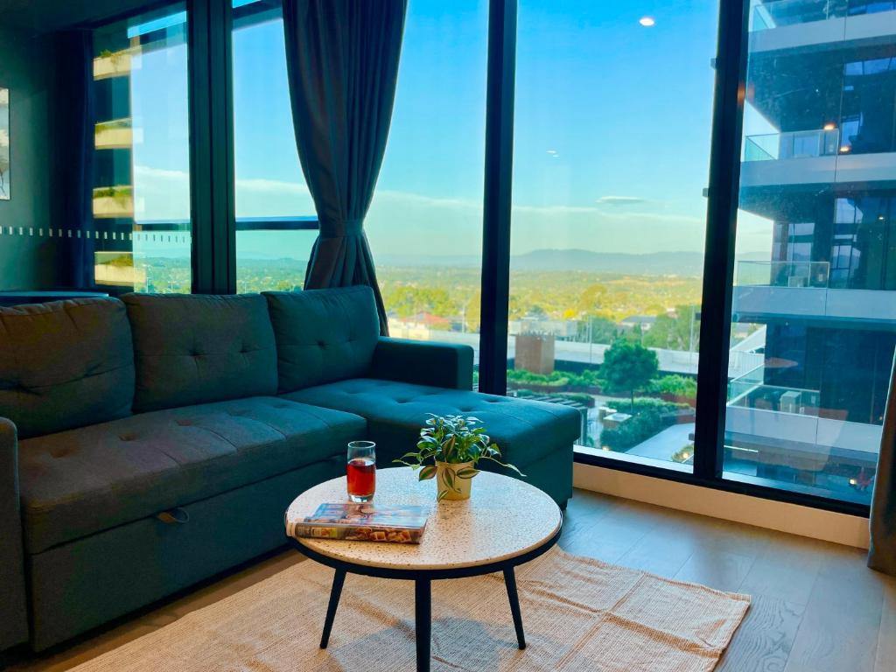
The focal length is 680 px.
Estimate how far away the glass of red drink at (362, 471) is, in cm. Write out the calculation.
Endpoints: (361, 440), (361, 502)
Physical size ≈ 16.2 cm
Size in the image = 502 - 440 = 62 px
Distance = focal length · physical size / size in the image = 680 · 16.2 / 62 = 177.7 cm
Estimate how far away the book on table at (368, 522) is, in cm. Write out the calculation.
Endpoints: (294, 522), (425, 527)
Physical size ≈ 30.6 cm
Size in the image = √((425 - 294)² + (527 - 522)²) = 131 px
Distance = focal length · physical size / size in the image = 680 · 30.6 / 131 = 158.8 cm
